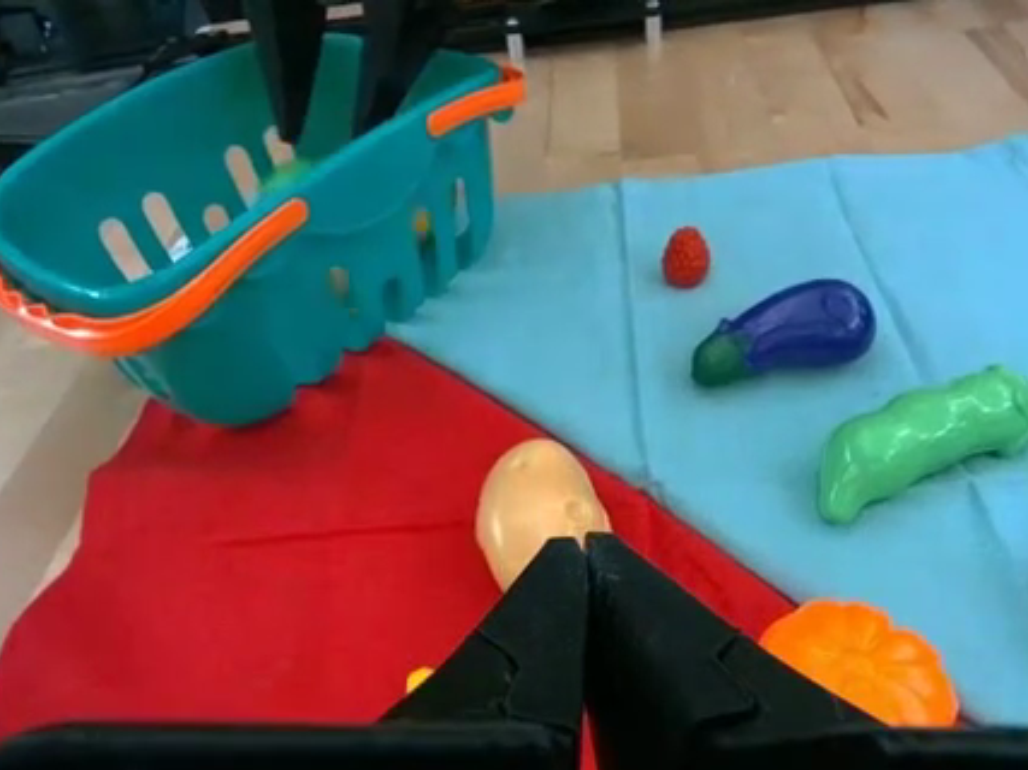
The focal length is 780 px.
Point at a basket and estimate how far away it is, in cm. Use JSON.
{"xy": [217, 241], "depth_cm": 26.5}
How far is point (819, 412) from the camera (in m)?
0.300
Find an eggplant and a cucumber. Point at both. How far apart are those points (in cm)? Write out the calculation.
Eggplant: at (793, 330), depth ≈ 30.5 cm
Cucumber: at (932, 434), depth ≈ 25.8 cm
Difference across the image ≈ 5.1 cm
Depth difference = 30.5 - 25.8 = 4.7 cm
Total distance = √(difference across the image² + depth difference²) = √(5.1² + 4.7²) = 6.9 cm
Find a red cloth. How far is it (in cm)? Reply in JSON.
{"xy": [263, 566], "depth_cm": 28.4}
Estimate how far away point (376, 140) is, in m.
0.296
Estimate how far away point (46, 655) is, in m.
0.258
